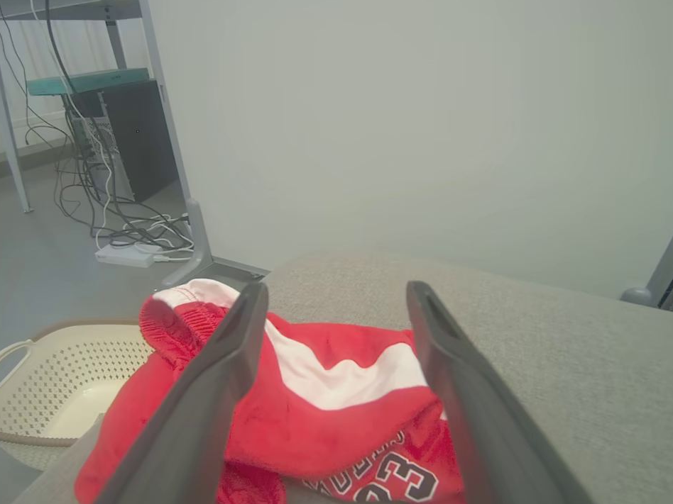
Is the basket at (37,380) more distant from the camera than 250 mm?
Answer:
Yes
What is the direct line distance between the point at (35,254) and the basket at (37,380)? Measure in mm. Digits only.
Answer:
833
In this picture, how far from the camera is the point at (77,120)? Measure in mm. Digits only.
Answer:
1384
